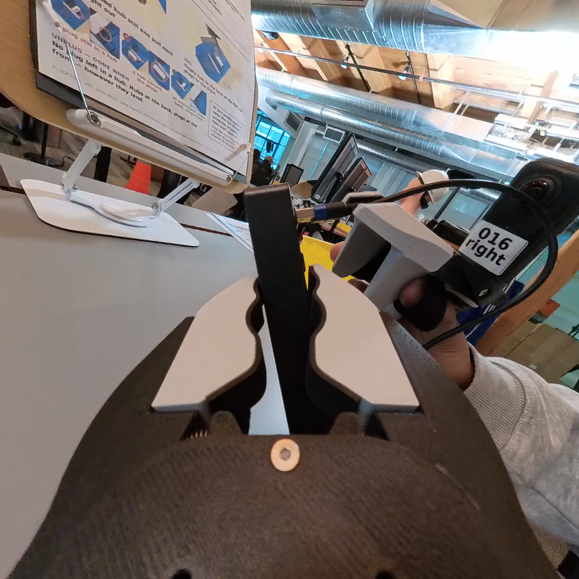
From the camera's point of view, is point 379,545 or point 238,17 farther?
point 238,17

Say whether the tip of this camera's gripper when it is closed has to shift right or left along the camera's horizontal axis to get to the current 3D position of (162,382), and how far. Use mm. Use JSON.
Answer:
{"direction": "left", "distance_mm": 35}

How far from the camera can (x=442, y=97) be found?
3912 mm

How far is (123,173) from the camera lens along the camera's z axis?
339.9 centimetres

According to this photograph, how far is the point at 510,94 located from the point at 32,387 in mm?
4690

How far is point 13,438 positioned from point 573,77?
3.46 meters

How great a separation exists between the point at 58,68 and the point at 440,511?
15.86 inches

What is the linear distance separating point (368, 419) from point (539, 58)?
3.21m

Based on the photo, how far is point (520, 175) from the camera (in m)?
0.18

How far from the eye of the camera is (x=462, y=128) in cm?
390.2

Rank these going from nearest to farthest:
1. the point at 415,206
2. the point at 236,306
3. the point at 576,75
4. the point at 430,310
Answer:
the point at 236,306, the point at 430,310, the point at 415,206, the point at 576,75

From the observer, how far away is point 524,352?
3.35 metres

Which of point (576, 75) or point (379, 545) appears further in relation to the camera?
point (576, 75)

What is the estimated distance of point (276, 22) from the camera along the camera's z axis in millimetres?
3227

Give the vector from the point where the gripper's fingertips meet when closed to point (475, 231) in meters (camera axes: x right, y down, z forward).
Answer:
(0.157, -0.040, 0.059)

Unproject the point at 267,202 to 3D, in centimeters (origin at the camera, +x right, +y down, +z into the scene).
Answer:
(-0.9, -3.8, 10.5)

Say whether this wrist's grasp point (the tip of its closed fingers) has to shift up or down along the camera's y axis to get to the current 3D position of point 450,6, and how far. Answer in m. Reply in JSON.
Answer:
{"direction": "up", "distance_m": 2.312}

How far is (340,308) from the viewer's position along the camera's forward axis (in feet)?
0.32

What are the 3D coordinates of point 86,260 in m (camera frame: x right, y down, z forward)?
(-0.233, -0.033, 0.279)

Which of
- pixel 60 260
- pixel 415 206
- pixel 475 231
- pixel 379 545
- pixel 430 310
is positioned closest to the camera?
pixel 379 545

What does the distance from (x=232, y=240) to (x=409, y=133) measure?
584.7 centimetres

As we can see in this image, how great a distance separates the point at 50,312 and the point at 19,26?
0.25 metres

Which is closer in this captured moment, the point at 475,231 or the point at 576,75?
the point at 475,231

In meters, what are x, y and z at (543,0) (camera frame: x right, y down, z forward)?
(1.782, -2.022, 1.701)

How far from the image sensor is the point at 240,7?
0.41m

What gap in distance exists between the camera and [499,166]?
414.4 centimetres

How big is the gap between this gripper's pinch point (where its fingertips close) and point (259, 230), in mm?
43
